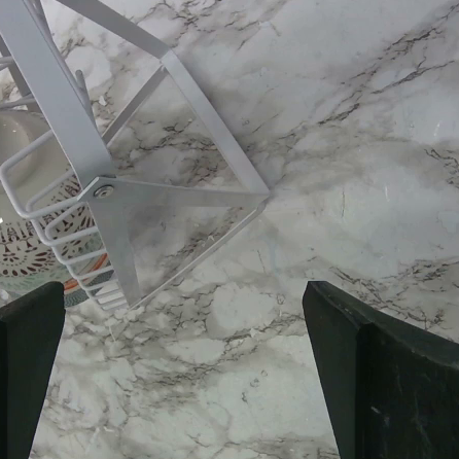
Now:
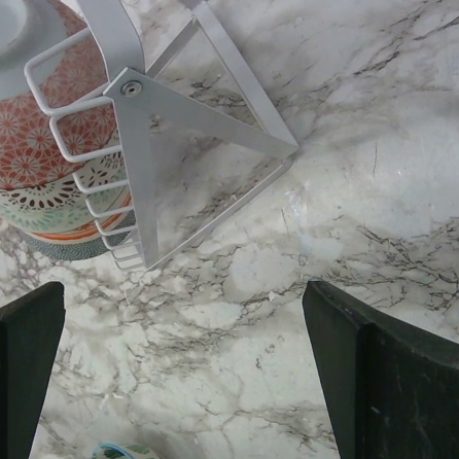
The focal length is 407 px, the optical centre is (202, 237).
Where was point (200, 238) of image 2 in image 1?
[180, 277]
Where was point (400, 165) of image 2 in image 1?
[367, 210]
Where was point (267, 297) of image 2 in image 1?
[248, 334]
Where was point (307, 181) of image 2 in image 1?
[280, 224]
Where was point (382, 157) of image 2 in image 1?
[349, 203]
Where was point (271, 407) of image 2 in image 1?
[259, 438]
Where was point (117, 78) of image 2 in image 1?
[90, 186]
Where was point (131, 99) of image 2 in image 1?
[104, 199]
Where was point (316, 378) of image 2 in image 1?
[300, 410]
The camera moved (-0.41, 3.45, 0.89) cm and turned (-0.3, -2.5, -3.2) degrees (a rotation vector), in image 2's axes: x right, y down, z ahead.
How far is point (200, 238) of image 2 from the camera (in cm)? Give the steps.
Same point in image 1: (180, 277)
Lens distortion: small
Without the rotation = (180, 277) rotated by (0.3, 2.5, 3.2) degrees = (196, 274)
Shift in y = 274 - 238 = 36 px
Pixels from centre = 274 - 237 = 37 px
Depth = (focal length * move down - pixels from centre * move ahead) / shift = (407 * 3.45 - 37 * 0.89) / 36 = (1404.15 - 32.93) / 36 = 1371.22 / 36 = 38.1 cm
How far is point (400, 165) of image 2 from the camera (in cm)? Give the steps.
Same point in image 1: (367, 210)
Lens distortion: small
Without the rotation = (367, 210) rotated by (0.3, 2.5, 3.2) degrees = (389, 217)
Shift in y = 217 - 165 = 52 px
Pixels from centre = 217 - 237 = -20 px
Depth = (focal length * move down - pixels from centre * move ahead) / shift = (407 * 3.45 - (-20) * 0.89) / 52 = (1404.15 - (-17.8)) / 52 = 1421.95 / 52 = 27.3 cm
